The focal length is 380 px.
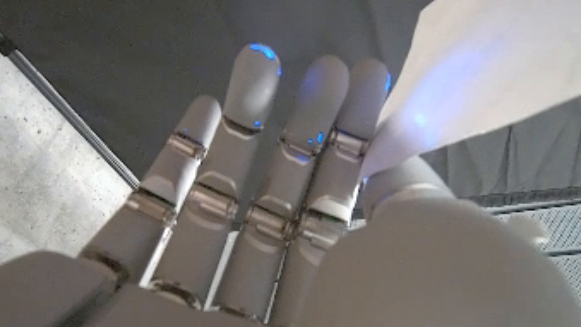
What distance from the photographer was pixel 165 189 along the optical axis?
0.407ft

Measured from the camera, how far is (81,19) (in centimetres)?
61.6

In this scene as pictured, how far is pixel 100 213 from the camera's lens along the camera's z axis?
875 millimetres

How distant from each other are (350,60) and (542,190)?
0.428m

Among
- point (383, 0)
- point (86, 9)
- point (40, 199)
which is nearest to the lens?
point (383, 0)

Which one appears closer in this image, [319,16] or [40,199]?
[319,16]

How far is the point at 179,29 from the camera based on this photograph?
608 mm

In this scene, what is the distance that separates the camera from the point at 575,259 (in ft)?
4.085

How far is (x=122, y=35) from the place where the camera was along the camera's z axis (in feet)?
2.052

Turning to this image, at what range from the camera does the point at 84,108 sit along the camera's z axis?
2.425 feet

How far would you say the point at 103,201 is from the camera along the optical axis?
89.2 cm

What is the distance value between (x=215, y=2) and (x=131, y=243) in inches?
20.62

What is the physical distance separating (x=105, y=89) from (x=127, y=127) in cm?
8.0

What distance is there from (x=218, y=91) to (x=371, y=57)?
10.03 inches

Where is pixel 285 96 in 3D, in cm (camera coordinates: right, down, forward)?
(-1.1, -10.0, 66.3)

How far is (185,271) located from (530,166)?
28.80 inches

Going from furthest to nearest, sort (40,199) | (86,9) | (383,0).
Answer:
1. (40,199)
2. (86,9)
3. (383,0)

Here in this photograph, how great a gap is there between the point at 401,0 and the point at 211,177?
1.599 ft

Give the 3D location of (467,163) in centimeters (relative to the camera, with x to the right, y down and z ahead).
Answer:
(30.9, 0.5, 70.5)

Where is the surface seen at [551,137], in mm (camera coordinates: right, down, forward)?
(411, -32, 648)

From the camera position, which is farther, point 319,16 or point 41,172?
point 41,172

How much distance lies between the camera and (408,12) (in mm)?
551
